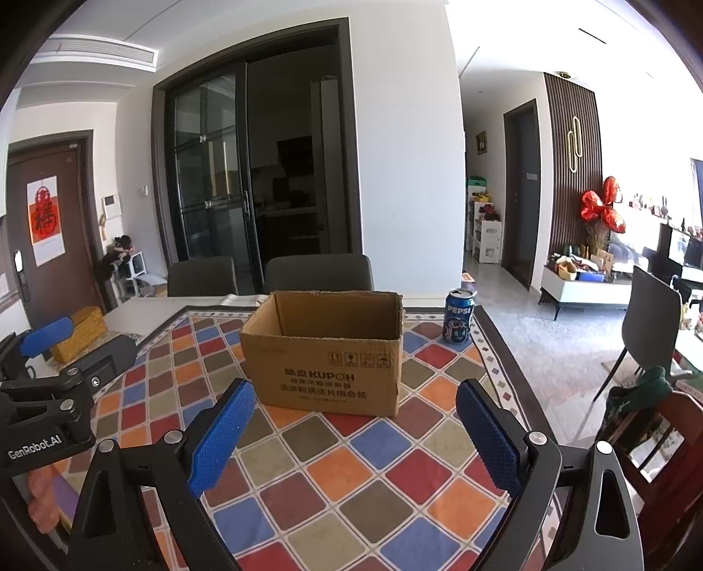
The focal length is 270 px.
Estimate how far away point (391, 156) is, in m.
1.295
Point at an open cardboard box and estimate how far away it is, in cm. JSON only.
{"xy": [325, 352], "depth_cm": 34.5}
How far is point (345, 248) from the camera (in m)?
1.708
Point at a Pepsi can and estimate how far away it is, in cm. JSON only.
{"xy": [458, 317], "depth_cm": 52.9}
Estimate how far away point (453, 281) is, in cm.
155.9
